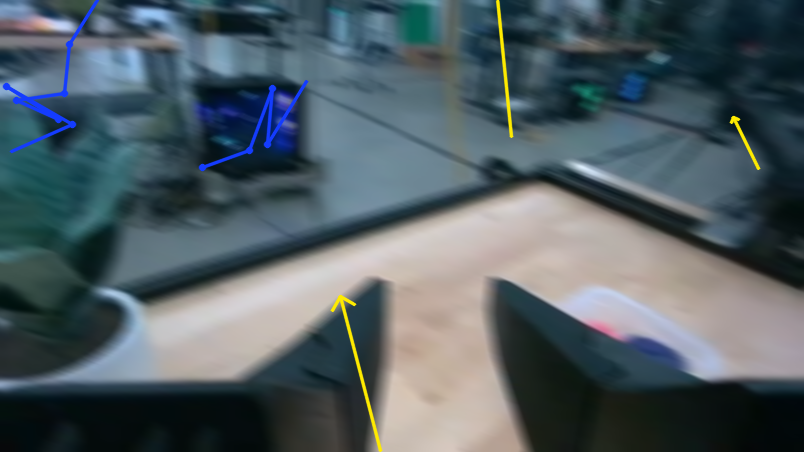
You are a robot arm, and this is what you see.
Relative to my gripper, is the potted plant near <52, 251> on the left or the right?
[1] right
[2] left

[2]

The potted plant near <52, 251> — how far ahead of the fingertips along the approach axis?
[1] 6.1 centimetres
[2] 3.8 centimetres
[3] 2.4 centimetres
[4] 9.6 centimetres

[4]

